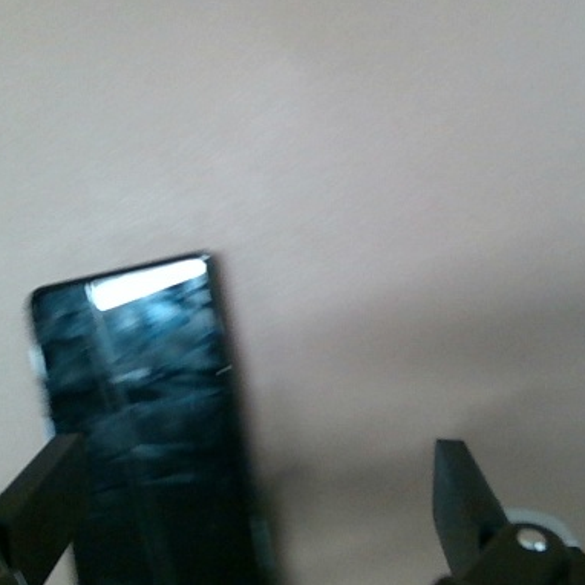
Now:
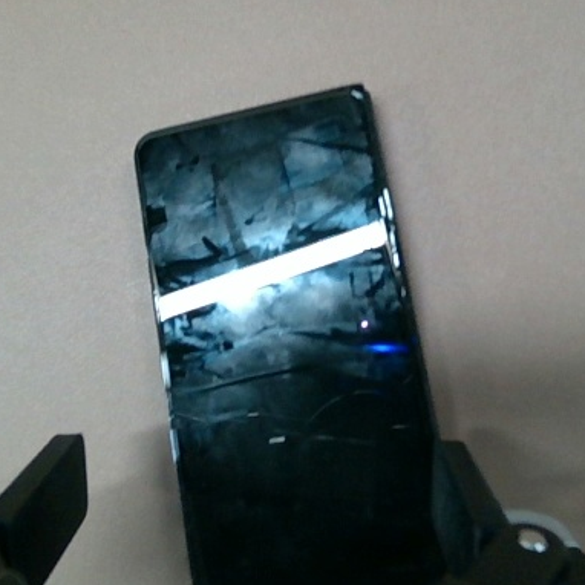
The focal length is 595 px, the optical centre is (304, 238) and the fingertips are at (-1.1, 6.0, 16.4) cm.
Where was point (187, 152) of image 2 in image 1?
[70, 304]
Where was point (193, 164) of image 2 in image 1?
[75, 315]
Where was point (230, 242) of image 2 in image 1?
[104, 379]
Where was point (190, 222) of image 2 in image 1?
[74, 362]
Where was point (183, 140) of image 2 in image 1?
[66, 294]
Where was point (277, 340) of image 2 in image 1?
[141, 456]
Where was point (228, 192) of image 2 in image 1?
[102, 338]
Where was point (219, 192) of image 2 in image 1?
[95, 338]
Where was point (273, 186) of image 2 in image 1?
[136, 334]
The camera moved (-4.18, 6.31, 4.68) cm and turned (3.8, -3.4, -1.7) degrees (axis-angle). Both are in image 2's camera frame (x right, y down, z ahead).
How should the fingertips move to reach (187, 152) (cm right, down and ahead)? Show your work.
Same point in image 1: (70, 304)
Lens distortion: small
Without the rotation = (70, 304) rotated by (-3.8, 3.4, 1.7) degrees = (106, 336)
Disparity in y = 336 - 152 = 184 px
Pixels from centre = 336 - 238 = 98 px
Depth = (focal length * move down - pixels from centre * move ahead) / disparity = (595 * 6.31 - 98 * 4.68) / 184 = (3754.45 - 458.64) / 184 = 3295.81 / 184 = 17.9 cm
Right of the camera = (x - centre x) * depth / focal length = (187 - 304) * 17.9 / 595 = -3.5 cm
Down from the camera = (y - centre y) * depth / focal length = (152 - 238) * 17.9 / 595 = -2.6 cm
From the fingertips = (right, down, depth) - fingertips = (-3.5, -2.6, 17.9) - (-1.1, 6.0, 16.4) = (-2.4, -8.6, 1.5) cm
Would closing now pinch that exact spot? no
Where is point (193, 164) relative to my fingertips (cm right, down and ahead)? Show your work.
Same point in image 1: (75, 315)
Lens distortion: small
Without the rotation = (75, 315) rotated by (-3.8, 3.4, 1.7) degrees = (110, 347)
Disparity in y = 347 - 164 = 183 px
Pixels from centre = 347 - 238 = 109 px
Depth = (focal length * move down - pixels from centre * move ahead) / disparity = (595 * 6.31 - 109 * 4.68) / 183 = (3754.45 - 510.12) / 183 = 3244.33 / 183 = 17.7 cm
Right of the camera = (x - centre x) * depth / focal length = (193 - 304) * 17.7 / 595 = -3.3 cm
Down from the camera = (y - centre y) * depth / focal length = (164 - 238) * 17.7 / 595 = -2.2 cm
From the fingertips = (right, down, depth) - fingertips = (-3.3, -2.2, 17.7) - (-1.1, 6.0, 16.4) = (-2.2, -8.2, 1.3) cm
Would closing now pinch that exact spot? no
